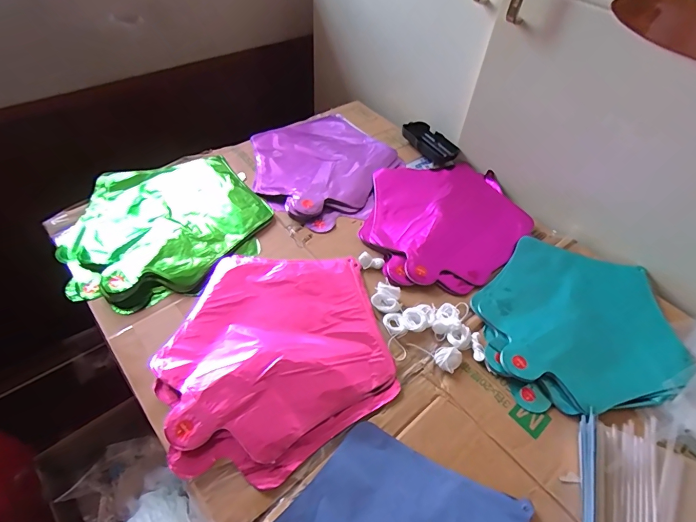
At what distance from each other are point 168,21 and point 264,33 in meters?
0.252

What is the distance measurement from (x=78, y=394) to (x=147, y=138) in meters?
0.849

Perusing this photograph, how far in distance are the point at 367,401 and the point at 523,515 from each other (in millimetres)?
165

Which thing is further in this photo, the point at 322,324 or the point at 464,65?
the point at 464,65

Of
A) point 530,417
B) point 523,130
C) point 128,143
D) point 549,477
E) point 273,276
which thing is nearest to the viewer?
point 549,477

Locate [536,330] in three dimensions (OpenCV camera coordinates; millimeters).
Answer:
(221, 81, 466)

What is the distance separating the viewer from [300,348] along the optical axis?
432mm

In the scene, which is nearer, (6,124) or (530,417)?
(530,417)

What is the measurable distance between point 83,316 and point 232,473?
3.805 feet

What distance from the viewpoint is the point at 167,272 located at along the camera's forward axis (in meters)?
0.490

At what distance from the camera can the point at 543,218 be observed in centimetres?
63.1

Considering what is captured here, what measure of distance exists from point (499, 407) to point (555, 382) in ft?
0.226

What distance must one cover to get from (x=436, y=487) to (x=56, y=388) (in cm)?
136.8

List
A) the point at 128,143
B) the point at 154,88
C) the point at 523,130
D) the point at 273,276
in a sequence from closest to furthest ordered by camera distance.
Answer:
the point at 273,276 < the point at 523,130 < the point at 154,88 < the point at 128,143

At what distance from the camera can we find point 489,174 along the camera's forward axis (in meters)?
0.663

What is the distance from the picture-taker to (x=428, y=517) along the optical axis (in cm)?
34.8

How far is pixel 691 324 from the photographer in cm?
49.8

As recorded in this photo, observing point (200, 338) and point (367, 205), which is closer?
point (200, 338)

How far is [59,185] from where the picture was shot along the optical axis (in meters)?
1.083

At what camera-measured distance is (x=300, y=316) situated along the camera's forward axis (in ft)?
1.515

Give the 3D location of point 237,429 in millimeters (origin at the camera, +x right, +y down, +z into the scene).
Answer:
(-104, 159, 376)

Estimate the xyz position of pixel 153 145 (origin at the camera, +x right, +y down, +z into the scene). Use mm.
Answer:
(-538, -319, 1104)

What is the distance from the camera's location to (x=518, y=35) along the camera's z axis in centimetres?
52.3
